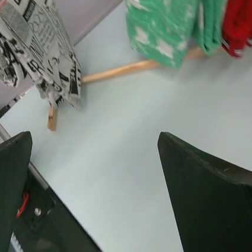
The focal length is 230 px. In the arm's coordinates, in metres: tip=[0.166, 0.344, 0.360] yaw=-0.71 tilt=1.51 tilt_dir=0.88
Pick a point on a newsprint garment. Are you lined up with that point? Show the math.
Newsprint garment: at (23, 33)
Spot straight below the gripper: (163, 218)
Offset right in the picture ≈ -0.165 m
Offset up in the picture ≈ 0.268 m
Picture right, in the arm's axes = (cos(yaw), sin(yaw)) = (cos(-0.71), sin(-0.71)) = (0.758, -0.652)
Picture up, in the arm's axes = (-sin(yaw), cos(yaw)) = (0.652, 0.758)
Move = offset right × picture right + offset up × picture up = -0.165 × (0.758, -0.652) + 0.268 × (0.652, 0.758) = (0.050, 0.311) m
Target = tip + move = (0.166, 0.344) + (0.050, 0.311) = (0.216, 0.655) m
Length of the move = √(0.050² + 0.311²) = 0.315 m
Lined up (within 0.02 m)? 0.315 ≥ 0.02, so no
